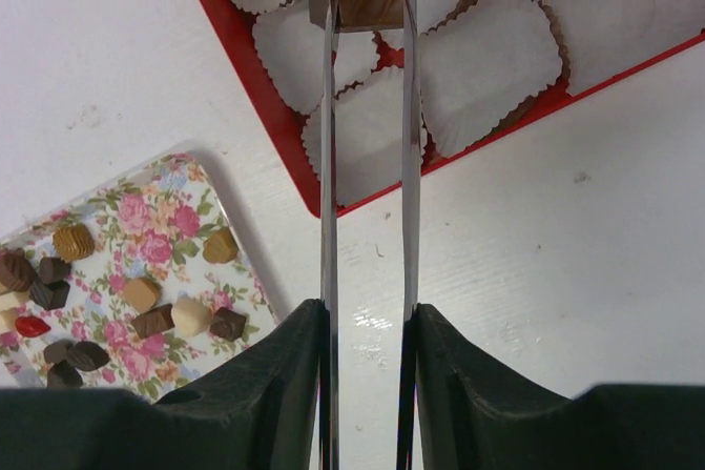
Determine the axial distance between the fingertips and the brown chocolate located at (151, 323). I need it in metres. around 0.116 metres
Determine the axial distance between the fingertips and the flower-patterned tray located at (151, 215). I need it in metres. around 0.178 metres
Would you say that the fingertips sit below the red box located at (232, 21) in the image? yes
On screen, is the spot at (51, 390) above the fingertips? no
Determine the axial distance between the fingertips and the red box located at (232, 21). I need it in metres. around 0.210 metres
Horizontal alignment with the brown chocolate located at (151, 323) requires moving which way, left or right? left
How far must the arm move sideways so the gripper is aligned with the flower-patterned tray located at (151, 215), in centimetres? left by 17.8 centimetres
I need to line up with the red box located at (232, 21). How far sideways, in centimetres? left by 8.6 centimetres
